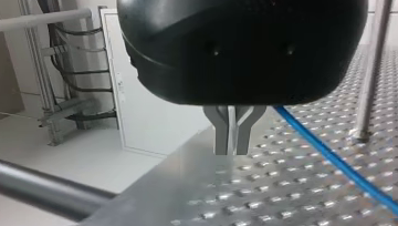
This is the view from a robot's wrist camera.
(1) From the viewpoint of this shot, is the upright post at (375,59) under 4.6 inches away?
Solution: No.
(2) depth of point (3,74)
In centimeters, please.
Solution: Somewhere near 236.7 centimeters.
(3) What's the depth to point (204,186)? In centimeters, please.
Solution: Close to 22.0 centimeters.
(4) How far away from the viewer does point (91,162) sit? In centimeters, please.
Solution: I'd say 168.1 centimeters.
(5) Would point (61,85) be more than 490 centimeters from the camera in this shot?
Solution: No.
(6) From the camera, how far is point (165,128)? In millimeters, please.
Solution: Point (165,128) sits about 1618 millimeters away.
